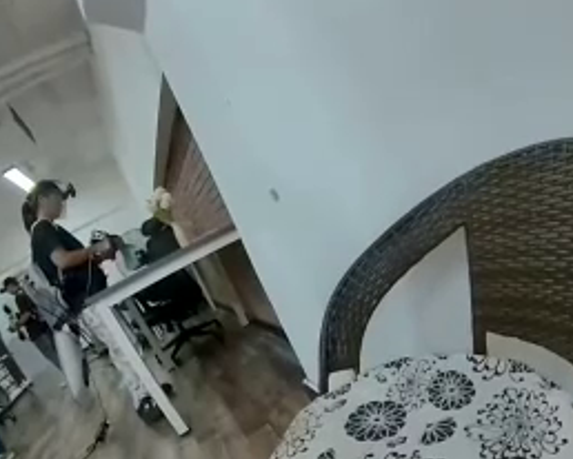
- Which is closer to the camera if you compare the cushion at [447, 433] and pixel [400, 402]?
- the cushion at [447, 433]
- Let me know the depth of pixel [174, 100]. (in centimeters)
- 164.7 centimeters
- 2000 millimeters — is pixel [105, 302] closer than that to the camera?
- yes
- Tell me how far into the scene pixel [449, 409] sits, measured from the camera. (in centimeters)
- 38.8 centimeters
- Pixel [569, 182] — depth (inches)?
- 13.2 inches
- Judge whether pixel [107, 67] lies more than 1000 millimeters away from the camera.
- yes
